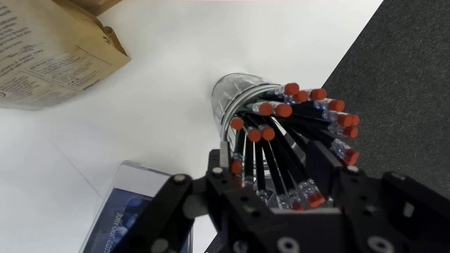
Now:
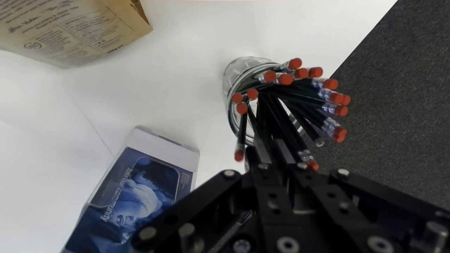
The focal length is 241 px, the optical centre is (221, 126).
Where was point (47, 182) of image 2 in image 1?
[29, 233]
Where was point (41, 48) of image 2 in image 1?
[5, 97]
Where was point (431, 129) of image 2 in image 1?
[416, 119]
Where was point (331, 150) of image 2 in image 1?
hidden
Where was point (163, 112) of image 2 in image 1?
[151, 144]
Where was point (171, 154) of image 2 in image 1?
hidden
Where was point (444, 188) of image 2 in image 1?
[436, 174]
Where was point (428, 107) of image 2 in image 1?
[411, 98]
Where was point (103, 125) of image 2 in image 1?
[86, 165]
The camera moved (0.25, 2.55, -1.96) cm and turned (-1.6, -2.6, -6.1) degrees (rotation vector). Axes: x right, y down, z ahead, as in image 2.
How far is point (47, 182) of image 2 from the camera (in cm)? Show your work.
In image 1: (29, 233)
Lens distortion: small
With the camera's turn undone = (29, 233) rotated by (1.6, 2.6, 6.1) degrees = (39, 202)
Disparity in y = 202 - 182 = 20 px
Pixels from centre = 202 - 126 = 76 px
Depth = (focal length · move down - pixels from centre · move ahead) / disparity = (241 · 2.55 - 76 · (-1.96)) / 20 = (614.55 - (-148.96)) / 20 = 763.51 / 20 = 38.2 cm
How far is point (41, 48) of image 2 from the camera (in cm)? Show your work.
In image 1: (5, 97)
Lens distortion: small
With the camera's turn undone = (5, 97) rotated by (1.6, 2.6, 6.1) degrees = (27, 70)
Disparity in y = 70 - 48 = 22 px
Pixels from centre = 70 - 126 = -56 px
Depth = (focal length · move down - pixels from centre · move ahead) / disparity = (241 · 2.55 - (-56) · (-1.96)) / 22 = (614.55 - 109.76) / 22 = 504.79 / 22 = 22.9 cm
